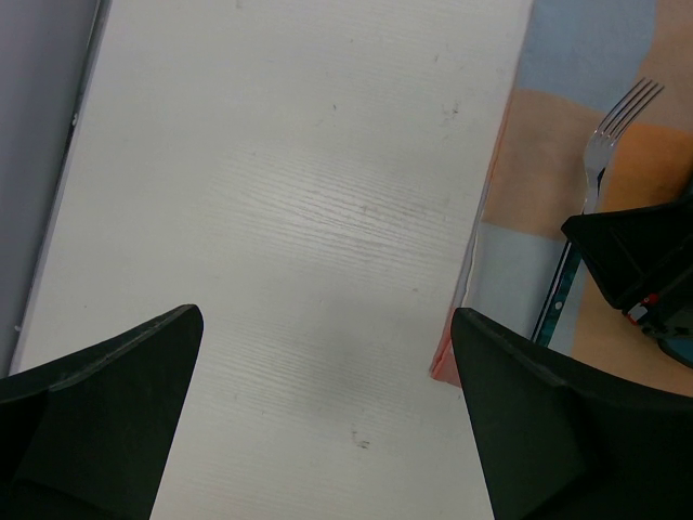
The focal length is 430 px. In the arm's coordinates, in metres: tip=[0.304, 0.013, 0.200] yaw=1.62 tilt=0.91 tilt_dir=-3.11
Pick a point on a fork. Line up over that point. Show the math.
Fork: at (610, 130)
Spot straight below the gripper: (331, 294)
Offset right in the image ~ 0.219 m
Offset up in the image ~ 0.128 m
Image right, in the arm's axes = (cos(yaw), sin(yaw)) = (cos(1.62), sin(1.62)) = (-0.049, 0.999)
Image up, in the arm's axes = (-sin(yaw), cos(yaw)) = (-0.999, -0.049)
Move = offset right * image right + offset up * image up = 0.219 * (-0.049, 0.999) + 0.128 * (-0.999, -0.049) = (-0.139, 0.213) m
Target = tip + move = (0.304, 0.013) + (-0.139, 0.213) = (0.165, 0.226) m
Length of the move = sqrt((-0.139)**2 + 0.213**2) = 0.254 m
Lined up already (within 0.02 m)? 0.254 >= 0.02, so no
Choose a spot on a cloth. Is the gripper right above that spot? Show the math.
Cloth: at (588, 49)
Spot straight below the gripper: (331, 294)
Offset right in the image ~ 0.202 m
Offset up in the image ~ 0.192 m
Image right, in the arm's axes = (cos(yaw), sin(yaw)) = (cos(1.62), sin(1.62)) = (-0.049, 0.999)
Image up, in the arm's axes = (-sin(yaw), cos(yaw)) = (-0.999, -0.049)
Move = offset right * image right + offset up * image up = 0.202 * (-0.049, 0.999) + 0.192 * (-0.999, -0.049) = (-0.202, 0.192) m
Target = tip + move = (0.304, 0.013) + (-0.202, 0.192) = (0.102, 0.205) m
Length of the move = sqrt((-0.202)**2 + 0.192**2) = 0.279 m
Lined up (within 0.02 m)? 0.279 >= 0.02, so no
